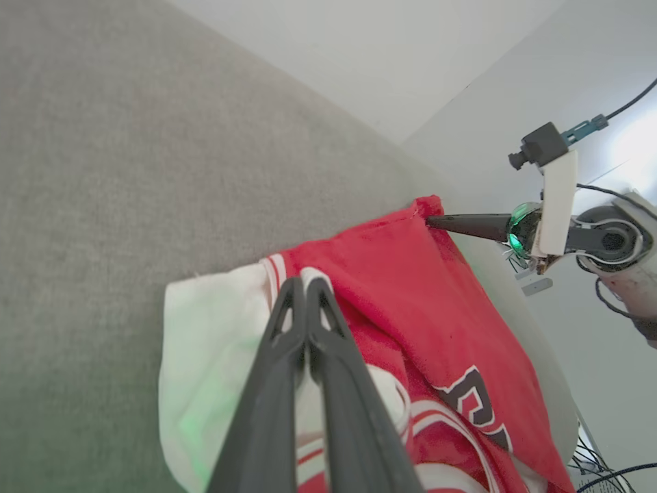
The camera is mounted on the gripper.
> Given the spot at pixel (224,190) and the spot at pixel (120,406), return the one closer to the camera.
The spot at pixel (120,406).
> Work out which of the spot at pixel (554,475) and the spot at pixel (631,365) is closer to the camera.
The spot at pixel (554,475).
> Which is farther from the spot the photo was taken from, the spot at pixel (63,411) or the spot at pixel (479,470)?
The spot at pixel (479,470).
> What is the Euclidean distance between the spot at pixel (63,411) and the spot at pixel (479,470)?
Roughly 240 millimeters.
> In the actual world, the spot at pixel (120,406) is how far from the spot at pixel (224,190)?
Roughly 116 millimeters.
